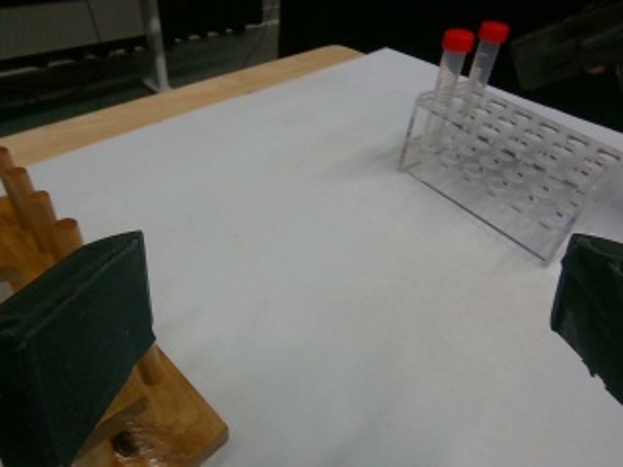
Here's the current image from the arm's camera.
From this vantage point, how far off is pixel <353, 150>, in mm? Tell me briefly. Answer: The distance between the lens and pixel <353, 150> is 420 millimeters.
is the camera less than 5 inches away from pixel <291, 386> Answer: no
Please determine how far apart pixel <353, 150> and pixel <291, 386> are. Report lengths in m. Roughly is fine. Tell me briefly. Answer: The distance of pixel <353, 150> from pixel <291, 386> is about 0.26 meters.
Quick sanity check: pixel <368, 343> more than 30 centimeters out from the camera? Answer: no
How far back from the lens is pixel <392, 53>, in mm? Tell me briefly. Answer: The depth of pixel <392, 53> is 648 millimeters.
